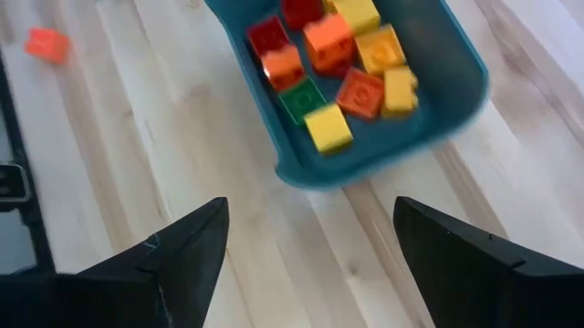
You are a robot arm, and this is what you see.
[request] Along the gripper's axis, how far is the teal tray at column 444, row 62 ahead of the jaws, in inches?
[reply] Around 5 in to go.
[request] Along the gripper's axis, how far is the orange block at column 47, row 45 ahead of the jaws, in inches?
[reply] Around 10 in to go.
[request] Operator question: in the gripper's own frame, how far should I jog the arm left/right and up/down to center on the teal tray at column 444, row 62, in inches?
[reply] The gripper should go 4 in to the right and 2 in up.
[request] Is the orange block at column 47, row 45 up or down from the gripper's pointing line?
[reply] Move up.
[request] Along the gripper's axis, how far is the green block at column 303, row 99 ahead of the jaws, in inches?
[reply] Around 7 in to go.
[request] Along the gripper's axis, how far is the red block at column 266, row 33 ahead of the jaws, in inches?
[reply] Around 8 in to go.
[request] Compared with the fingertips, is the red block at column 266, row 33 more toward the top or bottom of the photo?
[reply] The red block at column 266, row 33 is closer to the top edge than the fingertips.
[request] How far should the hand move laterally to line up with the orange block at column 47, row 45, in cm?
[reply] Probably 28 cm to the left.
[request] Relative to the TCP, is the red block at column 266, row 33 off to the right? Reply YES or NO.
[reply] NO
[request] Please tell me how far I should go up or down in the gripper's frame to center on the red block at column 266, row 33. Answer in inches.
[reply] The gripper's vertical error to the red block at column 266, row 33, expressed in its own frame, is 3 in up.
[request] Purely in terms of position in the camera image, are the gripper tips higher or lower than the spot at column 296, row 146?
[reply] The gripper tips are lower in the camera image.
